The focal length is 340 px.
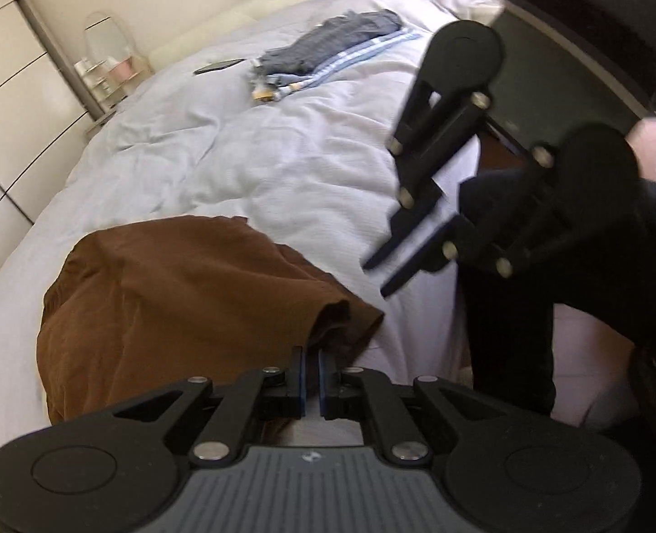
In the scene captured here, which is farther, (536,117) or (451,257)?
(451,257)

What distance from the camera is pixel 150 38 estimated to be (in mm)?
1424

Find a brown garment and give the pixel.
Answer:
(173, 296)

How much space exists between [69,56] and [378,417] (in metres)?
2.80

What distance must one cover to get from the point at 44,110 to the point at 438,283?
2568mm

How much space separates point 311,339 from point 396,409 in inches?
4.22

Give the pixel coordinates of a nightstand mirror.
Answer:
(105, 41)

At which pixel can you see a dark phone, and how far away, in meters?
[218, 67], 0.738 meters

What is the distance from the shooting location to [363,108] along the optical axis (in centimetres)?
38.6

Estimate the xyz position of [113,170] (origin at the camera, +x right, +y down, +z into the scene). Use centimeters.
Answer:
(-56.1, -25.8, 73.7)

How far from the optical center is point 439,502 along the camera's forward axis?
1.78 inches

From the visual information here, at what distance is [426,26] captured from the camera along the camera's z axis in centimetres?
62.0

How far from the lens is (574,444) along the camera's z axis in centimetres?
5.0

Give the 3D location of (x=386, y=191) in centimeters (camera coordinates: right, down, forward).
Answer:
(5.1, -6.5, 29.0)

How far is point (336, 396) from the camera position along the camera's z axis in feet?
0.32

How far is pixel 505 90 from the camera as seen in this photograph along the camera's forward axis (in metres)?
0.12

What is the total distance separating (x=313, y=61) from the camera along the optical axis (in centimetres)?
51.4

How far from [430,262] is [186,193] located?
387 millimetres

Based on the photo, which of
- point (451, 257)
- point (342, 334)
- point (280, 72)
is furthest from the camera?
point (280, 72)

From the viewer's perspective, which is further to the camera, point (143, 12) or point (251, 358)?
point (143, 12)
